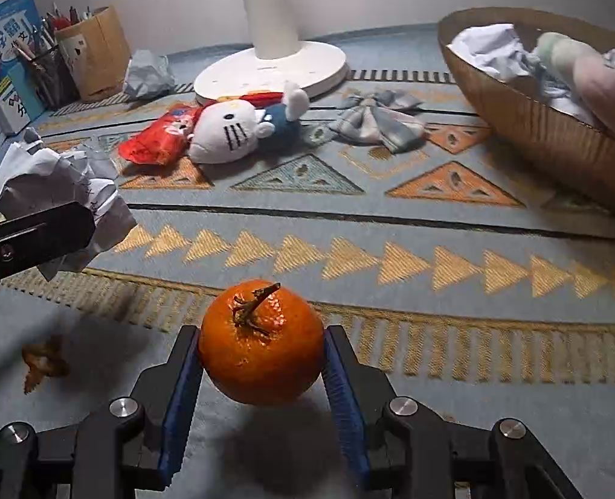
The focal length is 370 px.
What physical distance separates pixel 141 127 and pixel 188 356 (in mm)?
305

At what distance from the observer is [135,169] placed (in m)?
0.274

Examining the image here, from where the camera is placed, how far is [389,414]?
0.076 metres

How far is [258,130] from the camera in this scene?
0.785 ft

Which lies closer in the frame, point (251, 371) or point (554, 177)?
point (251, 371)

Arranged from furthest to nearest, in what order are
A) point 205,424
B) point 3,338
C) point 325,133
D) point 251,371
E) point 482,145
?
point 325,133 > point 482,145 > point 3,338 > point 205,424 > point 251,371

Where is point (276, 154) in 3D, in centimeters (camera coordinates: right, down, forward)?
(-2.1, -6.7, 25.7)

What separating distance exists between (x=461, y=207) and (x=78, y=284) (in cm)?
23.1

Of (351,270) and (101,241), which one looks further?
(351,270)

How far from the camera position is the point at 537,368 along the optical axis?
13.2 centimetres

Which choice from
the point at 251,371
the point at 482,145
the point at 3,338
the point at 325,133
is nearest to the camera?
the point at 251,371

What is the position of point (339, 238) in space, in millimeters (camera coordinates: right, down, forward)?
(17, -6, 196)

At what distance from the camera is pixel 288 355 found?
0.327 feet

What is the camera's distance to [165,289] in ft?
0.610

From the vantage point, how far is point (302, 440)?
0.129 m

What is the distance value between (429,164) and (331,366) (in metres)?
0.169

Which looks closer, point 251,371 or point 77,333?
point 251,371

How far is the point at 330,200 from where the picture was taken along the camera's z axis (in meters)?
0.216

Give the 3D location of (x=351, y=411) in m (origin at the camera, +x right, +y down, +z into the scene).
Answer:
(0.011, 0.038, 0.081)

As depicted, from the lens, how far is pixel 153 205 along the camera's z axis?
0.779ft

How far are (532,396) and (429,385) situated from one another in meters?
0.046

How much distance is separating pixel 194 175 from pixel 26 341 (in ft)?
0.529

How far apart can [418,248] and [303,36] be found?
339mm
